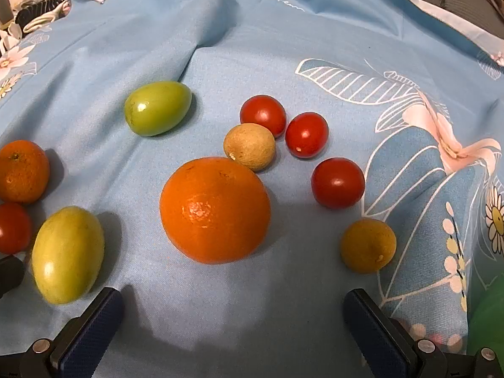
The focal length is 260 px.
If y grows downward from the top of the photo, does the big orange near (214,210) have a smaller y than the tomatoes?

No

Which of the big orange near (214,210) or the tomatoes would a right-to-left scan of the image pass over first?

The tomatoes

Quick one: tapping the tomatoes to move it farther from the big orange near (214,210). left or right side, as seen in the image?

Left

